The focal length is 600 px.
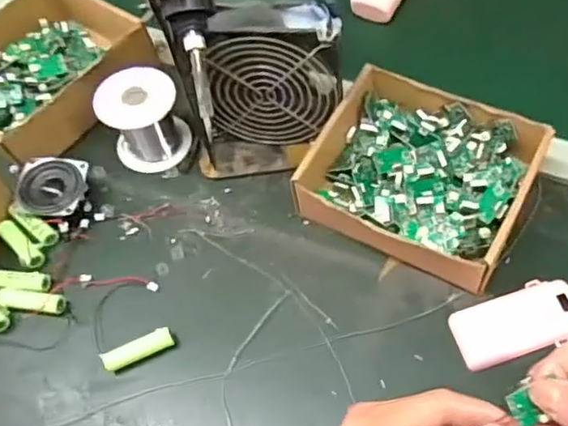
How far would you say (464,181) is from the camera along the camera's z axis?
1.527ft

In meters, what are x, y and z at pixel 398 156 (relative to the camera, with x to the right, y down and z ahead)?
(0.094, -0.046, 0.486)

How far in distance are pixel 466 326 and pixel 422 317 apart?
33 millimetres

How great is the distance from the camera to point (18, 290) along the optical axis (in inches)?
19.02

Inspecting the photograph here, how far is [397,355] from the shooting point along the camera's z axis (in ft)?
1.408

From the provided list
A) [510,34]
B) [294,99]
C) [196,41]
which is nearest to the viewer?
[196,41]

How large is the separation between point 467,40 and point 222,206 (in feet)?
1.348

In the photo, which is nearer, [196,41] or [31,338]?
[196,41]

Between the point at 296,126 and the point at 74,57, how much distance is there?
0.779 feet

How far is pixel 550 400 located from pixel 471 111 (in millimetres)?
258

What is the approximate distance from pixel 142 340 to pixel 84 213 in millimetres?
130

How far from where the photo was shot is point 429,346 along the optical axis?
0.429 m

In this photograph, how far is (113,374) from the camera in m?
0.452

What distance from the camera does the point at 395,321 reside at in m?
0.442

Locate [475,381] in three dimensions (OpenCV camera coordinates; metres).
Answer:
(0.136, 0.120, 0.413)

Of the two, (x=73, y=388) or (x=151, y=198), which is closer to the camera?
(x=73, y=388)

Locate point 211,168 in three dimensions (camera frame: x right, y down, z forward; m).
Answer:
(-0.061, -0.038, 0.526)

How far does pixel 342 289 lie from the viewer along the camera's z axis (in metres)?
0.459

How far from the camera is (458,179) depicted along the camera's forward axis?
1.540ft

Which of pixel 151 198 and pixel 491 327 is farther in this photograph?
pixel 151 198

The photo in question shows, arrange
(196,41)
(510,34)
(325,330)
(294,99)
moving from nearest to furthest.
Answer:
(196,41)
(325,330)
(294,99)
(510,34)

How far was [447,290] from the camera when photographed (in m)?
0.446
